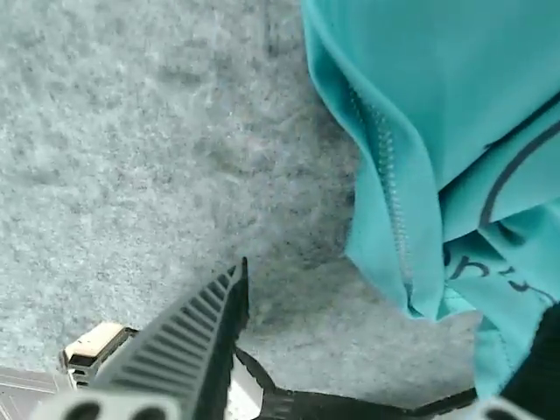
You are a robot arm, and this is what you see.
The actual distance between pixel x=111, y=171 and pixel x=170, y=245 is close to four centimetres.
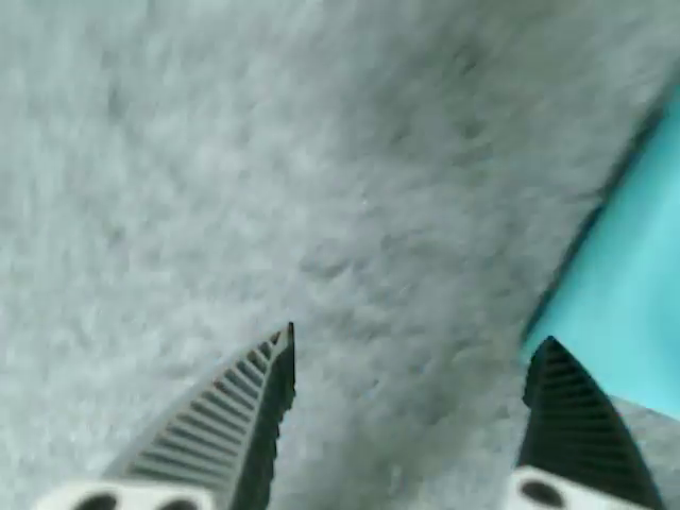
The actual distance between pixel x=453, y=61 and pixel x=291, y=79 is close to five centimetres.
